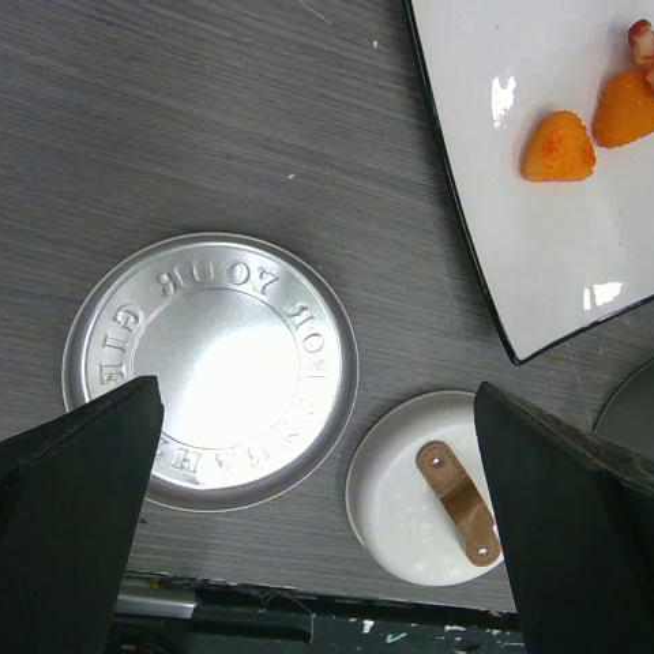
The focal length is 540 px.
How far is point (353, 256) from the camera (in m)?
0.27
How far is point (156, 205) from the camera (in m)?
0.24
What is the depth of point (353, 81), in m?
0.25
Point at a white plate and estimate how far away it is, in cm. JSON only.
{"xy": [574, 252], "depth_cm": 27.8}
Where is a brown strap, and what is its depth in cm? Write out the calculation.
Pixel: (443, 473)
Endpoints: (446, 510), (478, 493)
Size in the image = sqrt((478 - 446)^2 + (510 - 493)^2) = 36 px
True size: about 1.8 cm
Depth = focal length * true size / size in the image = 540 * 1.8 / 36 = 27.0 cm
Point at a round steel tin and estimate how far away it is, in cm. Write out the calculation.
Pixel: (244, 334)
Endpoints: (123, 262), (311, 472)
Size in the image = sqrt((311 - 123)^2 + (472 - 262)^2) = 282 px
True size: about 14.2 cm
Depth = focal length * true size / size in the image = 540 * 14.2 / 282 = 27.2 cm
